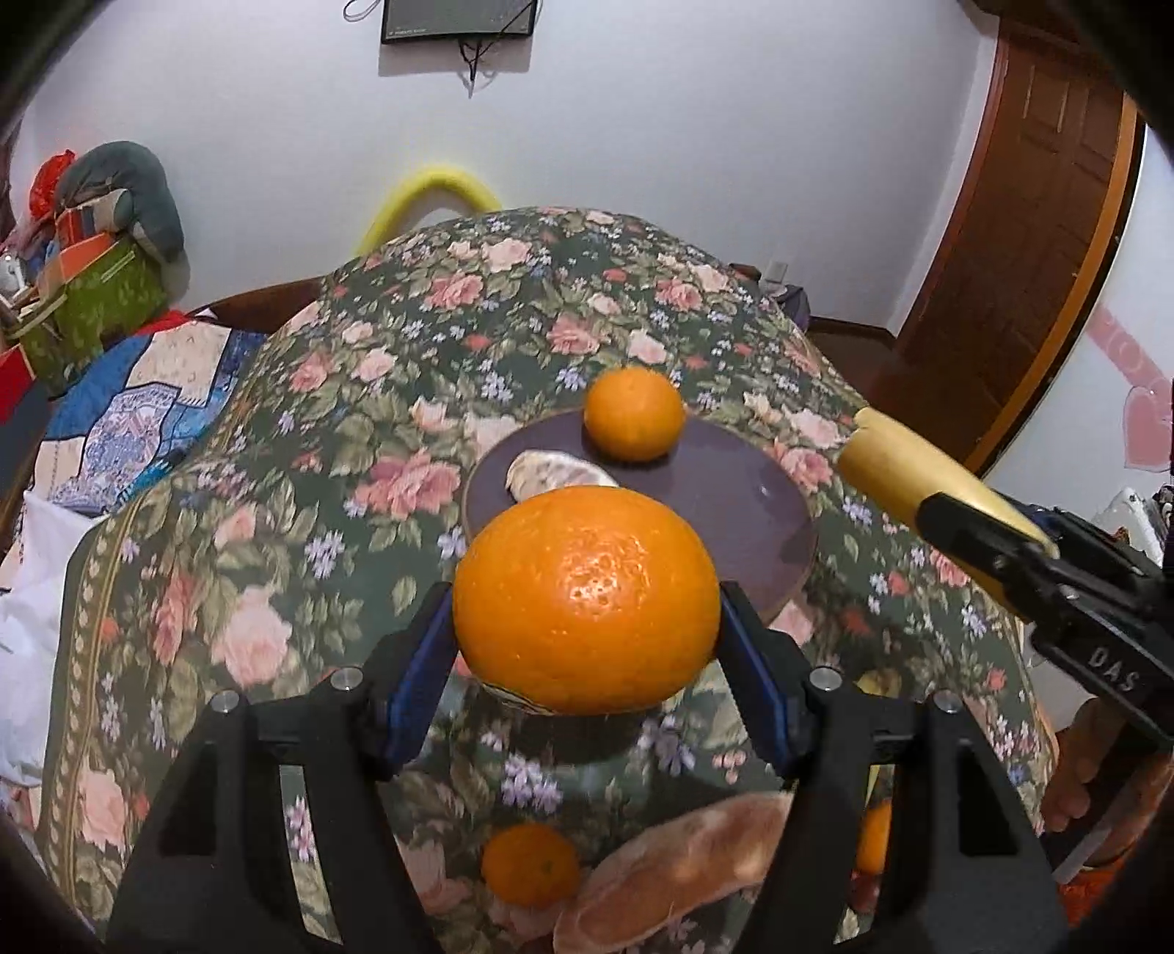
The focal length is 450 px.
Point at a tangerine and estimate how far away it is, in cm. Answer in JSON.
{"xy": [633, 412], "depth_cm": 26.8}
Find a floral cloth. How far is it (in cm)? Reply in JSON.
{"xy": [258, 571], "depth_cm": 17.4}
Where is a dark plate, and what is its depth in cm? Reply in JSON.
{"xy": [739, 501], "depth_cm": 25.8}
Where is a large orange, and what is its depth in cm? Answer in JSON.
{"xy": [585, 597], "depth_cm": 8.4}
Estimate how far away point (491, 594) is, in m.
0.088
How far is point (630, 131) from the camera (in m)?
1.068
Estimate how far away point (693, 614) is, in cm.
9.3
